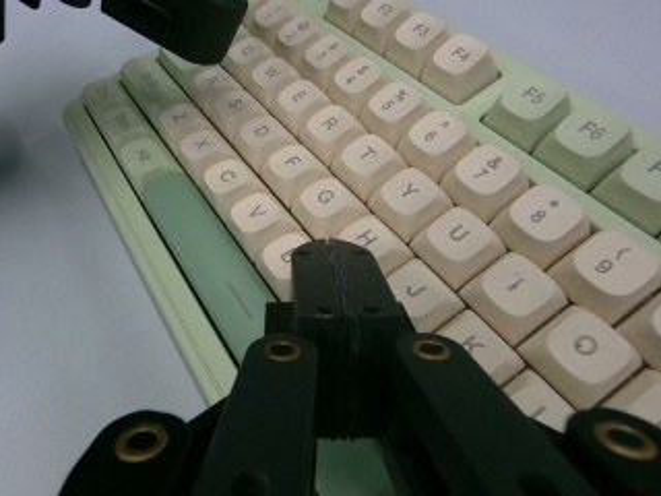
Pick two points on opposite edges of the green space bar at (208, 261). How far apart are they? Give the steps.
True size ≈ 1.7 cm
Edges: (184, 276), (236, 245)
Size in the image = sqrt((236 - 184)^2 + (276 - 245)^2) = 61 px
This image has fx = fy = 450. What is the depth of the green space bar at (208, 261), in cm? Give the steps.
Depth = focal length * true size / size in the image = 450 * 1.7 / 61 = 12.5 cm
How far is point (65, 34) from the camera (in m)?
0.275
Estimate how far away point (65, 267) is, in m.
0.173
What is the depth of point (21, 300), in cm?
16.8
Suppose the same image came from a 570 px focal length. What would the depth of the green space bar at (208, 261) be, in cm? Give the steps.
Depth = focal length * true size / size in the image = 570 * 1.7 / 61 = 15.9 cm
